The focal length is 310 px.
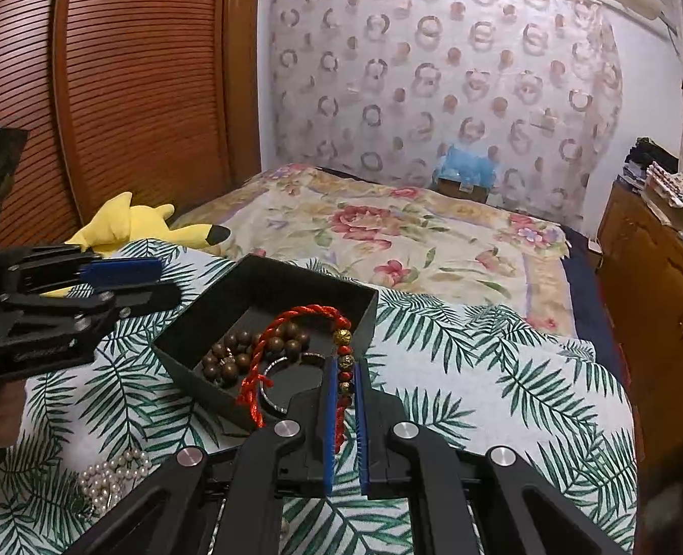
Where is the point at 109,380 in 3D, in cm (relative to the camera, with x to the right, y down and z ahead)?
(-22.0, 9.4, 22.3)

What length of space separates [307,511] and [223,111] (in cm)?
141.8

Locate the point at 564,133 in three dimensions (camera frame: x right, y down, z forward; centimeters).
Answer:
(131.0, -87.2, 135.0)

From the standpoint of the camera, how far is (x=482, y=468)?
6.3 cm

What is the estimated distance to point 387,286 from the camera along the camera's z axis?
2.605 feet

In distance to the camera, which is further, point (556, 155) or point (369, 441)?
point (556, 155)

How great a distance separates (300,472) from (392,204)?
1.22m

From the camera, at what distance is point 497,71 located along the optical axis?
137.0 centimetres

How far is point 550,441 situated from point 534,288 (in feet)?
2.47

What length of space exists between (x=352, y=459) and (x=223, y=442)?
0.09 m

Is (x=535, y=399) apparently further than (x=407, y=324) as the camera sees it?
No

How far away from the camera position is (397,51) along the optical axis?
1.53 meters

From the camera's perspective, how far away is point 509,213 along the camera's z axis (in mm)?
1196

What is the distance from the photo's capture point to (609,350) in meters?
0.60

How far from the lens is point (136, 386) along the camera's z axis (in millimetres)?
223

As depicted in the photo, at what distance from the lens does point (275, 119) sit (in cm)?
209.2
